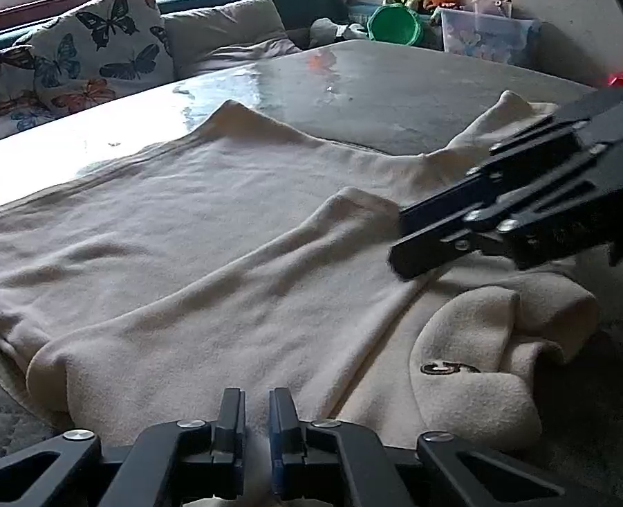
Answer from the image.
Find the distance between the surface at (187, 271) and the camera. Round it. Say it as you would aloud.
twenty-six centimetres

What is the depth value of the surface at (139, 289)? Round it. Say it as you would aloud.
twenty-four centimetres

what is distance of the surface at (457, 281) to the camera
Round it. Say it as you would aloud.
twenty-three centimetres

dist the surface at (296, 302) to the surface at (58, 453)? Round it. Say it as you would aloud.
fifteen centimetres

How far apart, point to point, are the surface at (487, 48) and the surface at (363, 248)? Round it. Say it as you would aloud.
two hundred eight centimetres

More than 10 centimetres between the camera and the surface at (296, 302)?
yes

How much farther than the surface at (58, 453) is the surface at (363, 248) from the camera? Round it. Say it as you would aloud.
eighteen centimetres

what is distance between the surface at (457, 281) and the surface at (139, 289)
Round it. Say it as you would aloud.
fifteen centimetres

